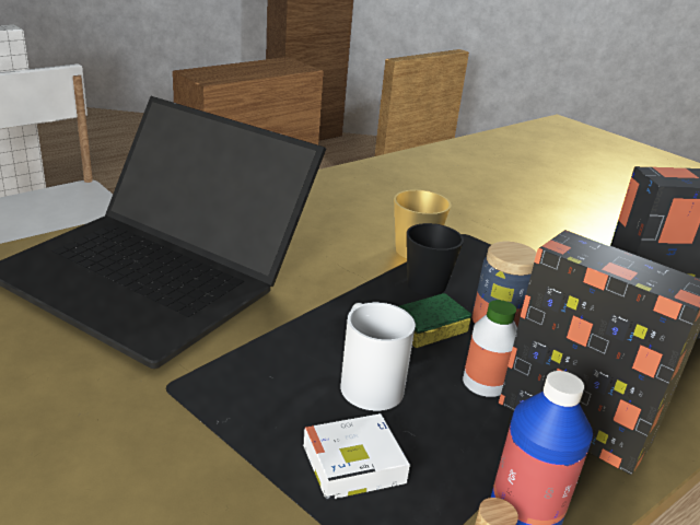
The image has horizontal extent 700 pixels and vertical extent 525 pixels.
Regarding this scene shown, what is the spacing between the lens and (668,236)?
853 mm

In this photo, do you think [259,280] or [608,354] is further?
[259,280]

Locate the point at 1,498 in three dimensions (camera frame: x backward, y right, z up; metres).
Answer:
(-0.610, -0.315, -0.213)

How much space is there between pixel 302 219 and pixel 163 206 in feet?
0.768

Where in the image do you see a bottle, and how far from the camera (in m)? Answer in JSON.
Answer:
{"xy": [545, 452], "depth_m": 0.585}

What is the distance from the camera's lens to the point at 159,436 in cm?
69.4

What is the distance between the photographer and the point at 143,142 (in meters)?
1.070

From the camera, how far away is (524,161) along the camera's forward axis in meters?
1.474

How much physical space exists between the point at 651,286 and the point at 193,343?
19.82 inches

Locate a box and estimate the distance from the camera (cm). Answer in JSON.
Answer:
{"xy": [354, 456], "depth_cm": 66.0}

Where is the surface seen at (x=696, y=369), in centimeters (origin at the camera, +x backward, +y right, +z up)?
(-88.2, 42.8, -13.2)

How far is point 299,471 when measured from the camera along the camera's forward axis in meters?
0.671

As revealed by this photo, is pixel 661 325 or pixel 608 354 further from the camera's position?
pixel 608 354

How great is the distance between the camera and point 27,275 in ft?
2.983

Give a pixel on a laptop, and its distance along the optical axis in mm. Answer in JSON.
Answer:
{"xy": [174, 235], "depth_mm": 1018}

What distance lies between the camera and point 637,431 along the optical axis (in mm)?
689

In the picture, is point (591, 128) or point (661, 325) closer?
point (661, 325)

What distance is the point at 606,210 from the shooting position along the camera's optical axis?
1286mm

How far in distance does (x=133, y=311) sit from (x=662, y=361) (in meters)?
0.596

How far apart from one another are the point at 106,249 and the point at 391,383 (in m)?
0.486
